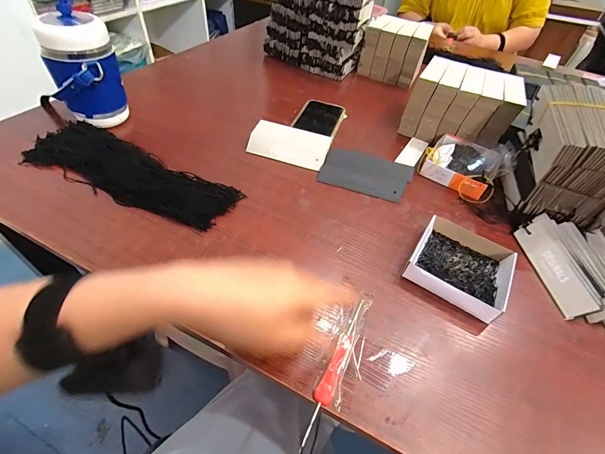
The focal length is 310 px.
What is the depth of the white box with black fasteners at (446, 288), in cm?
36.9
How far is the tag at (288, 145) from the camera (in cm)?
49.7
